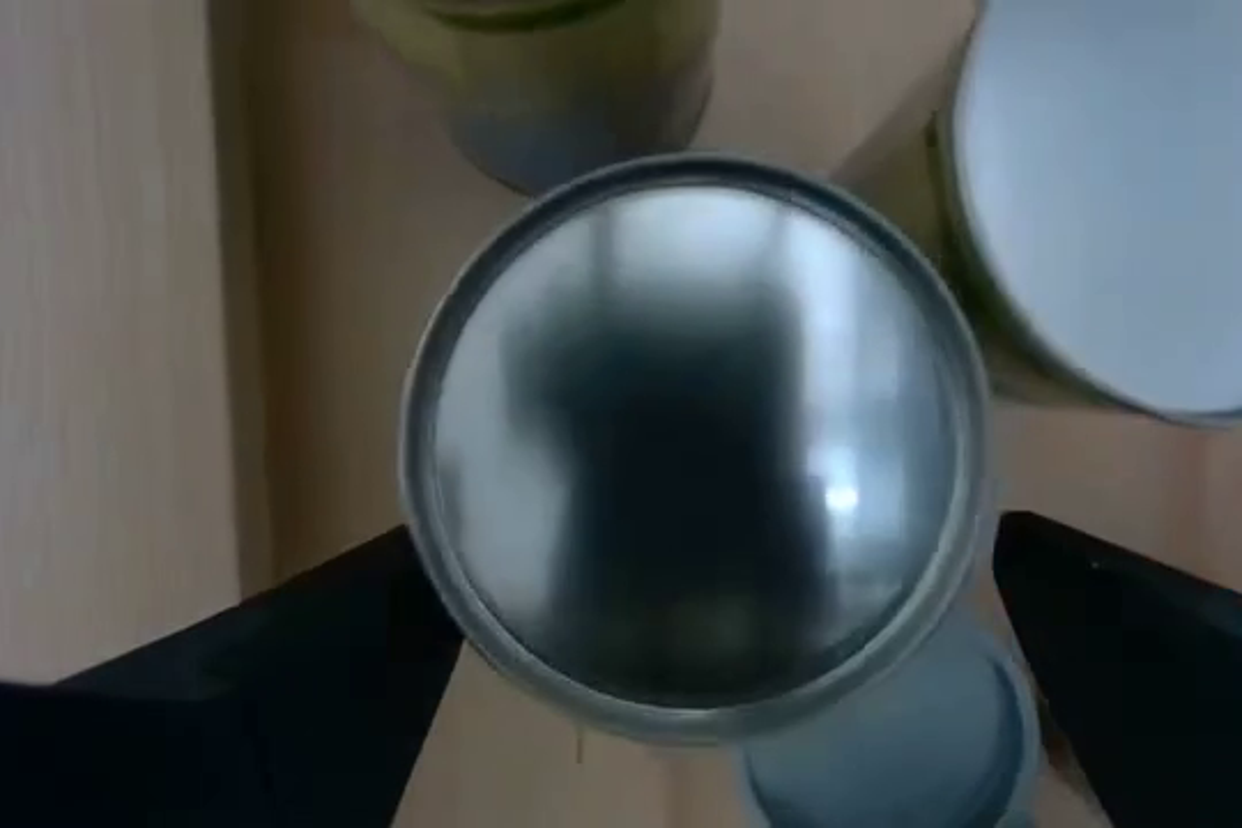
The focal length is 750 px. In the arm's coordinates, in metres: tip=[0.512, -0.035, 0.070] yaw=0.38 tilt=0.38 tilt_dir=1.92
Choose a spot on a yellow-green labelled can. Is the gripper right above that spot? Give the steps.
Yellow-green labelled can: at (566, 67)
Going straight down, the gripper lands at: (754, 551)
Offset right in the picture ≈ -0.027 m
Offset up in the picture ≈ 0.069 m
Picture right, in the arm's axes = (cos(yaw), sin(yaw)) = (cos(0.38), sin(0.38)) = (0.929, 0.371)
Picture up, in the arm's axes = (-sin(yaw), cos(yaw)) = (-0.371, 0.929)
Move = offset right * picture right + offset up * picture up = -0.027 * (0.929, 0.371) + 0.069 * (-0.371, 0.929) = (-0.051, 0.054) m
New position = tip + move = (0.512, -0.035) + (-0.051, 0.054) = (0.461, 0.019) m
Length of the move = sqrt((-0.051)^2 + 0.054^2) = 0.074 m
Lined up (within 0.02 m)? 0.074 >= 0.02, so no
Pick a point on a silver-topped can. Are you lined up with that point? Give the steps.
Silver-topped can: at (693, 438)
Going straight down, the gripper lands at: (754, 551)
Offset right in the picture ≈ -0.009 m
Offset up in the picture ≈ 0.017 m
Picture right, in the arm's axes = (cos(yaw), sin(yaw)) = (cos(0.38), sin(0.38)) = (0.929, 0.371)
Picture up, in the arm's axes = (-sin(yaw), cos(yaw)) = (-0.371, 0.929)
Move = offset right * picture right + offset up * picture up = -0.009 * (0.929, 0.371) + 0.017 * (-0.371, 0.929) = (-0.015, 0.012) m
New position = tip + move = (0.512, -0.035) + (-0.015, 0.012) = (0.497, -0.023) m
Length of the move = sqrt((-0.015)^2 + 0.012^2) = 0.019 m
Lined up (within 0.02 m)? 0.019 < 0.02, so yes
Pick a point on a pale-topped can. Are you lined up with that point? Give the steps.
Pale-topped can: at (1190, 208)
Going straight down, the gripper lands at: (754, 551)
Offset right in the picture ≈ 0.044 m
Offset up in the picture ≈ 0.041 m
Picture right, in the arm's axes = (cos(yaw), sin(yaw)) = (cos(0.38), sin(0.38)) = (0.929, 0.371)
Picture up, in the arm's axes = (-sin(yaw), cos(yaw)) = (-0.371, 0.929)
Move = offset right * picture right + offset up * picture up = 0.044 * (0.929, 0.371) + 0.041 * (-0.371, 0.929) = (0.026, 0.054) m
New position = tip + move = (0.512, -0.035) + (0.026, 0.054) = (0.538, 0.019) m
Length of the move = sqrt(0.026^2 + 0.054^2) = 0.060 m
Lined up (within 0.02 m)? 0.060 >= 0.02, so no
